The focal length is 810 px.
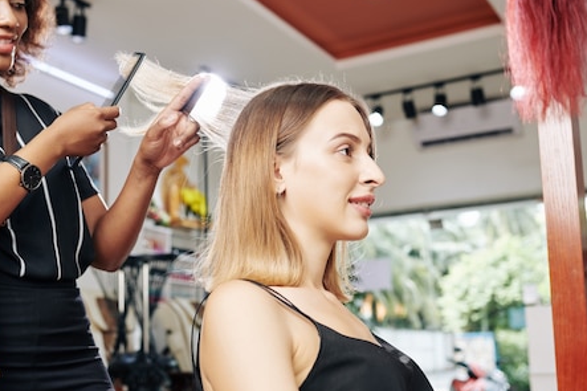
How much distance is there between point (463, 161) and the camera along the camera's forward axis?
704cm

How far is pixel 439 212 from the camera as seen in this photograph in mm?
7198

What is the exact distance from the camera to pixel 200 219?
674 cm

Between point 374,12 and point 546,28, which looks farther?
point 374,12

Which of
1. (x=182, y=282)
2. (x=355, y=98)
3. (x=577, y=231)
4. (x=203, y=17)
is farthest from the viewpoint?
(x=182, y=282)

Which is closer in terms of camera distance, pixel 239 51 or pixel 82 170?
pixel 82 170

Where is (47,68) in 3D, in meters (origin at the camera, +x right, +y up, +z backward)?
(-1.69, 0.87, -5.51)

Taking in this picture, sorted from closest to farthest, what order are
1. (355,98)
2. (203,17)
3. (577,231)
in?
(355,98)
(577,231)
(203,17)

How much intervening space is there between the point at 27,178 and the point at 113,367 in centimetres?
396

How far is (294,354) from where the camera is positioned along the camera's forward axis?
104 cm

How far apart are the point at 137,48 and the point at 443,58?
7.39ft

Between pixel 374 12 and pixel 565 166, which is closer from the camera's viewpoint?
pixel 565 166

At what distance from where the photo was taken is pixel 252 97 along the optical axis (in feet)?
4.41

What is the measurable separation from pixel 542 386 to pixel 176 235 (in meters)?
3.20

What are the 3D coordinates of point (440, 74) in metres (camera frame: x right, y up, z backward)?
(1.15, 0.95, -6.44)

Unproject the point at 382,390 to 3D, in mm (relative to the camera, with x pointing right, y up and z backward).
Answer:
(119, -262, -1088)

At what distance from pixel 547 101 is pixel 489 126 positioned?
17.1 feet

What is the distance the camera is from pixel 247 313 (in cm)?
99

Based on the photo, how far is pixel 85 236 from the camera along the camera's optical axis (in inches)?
53.6

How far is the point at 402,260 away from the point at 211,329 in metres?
6.51

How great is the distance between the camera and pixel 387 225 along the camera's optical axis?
24.7 ft

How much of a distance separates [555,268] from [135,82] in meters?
0.93

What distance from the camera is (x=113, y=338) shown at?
215 inches
